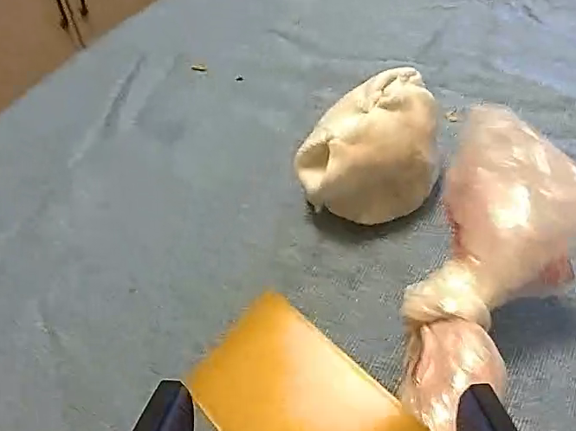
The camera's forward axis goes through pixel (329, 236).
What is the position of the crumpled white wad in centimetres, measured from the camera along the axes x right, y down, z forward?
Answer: 2.1, -3.5, 19.7
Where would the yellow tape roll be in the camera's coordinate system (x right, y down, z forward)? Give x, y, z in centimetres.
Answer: 0.1, 3.7, 11.0
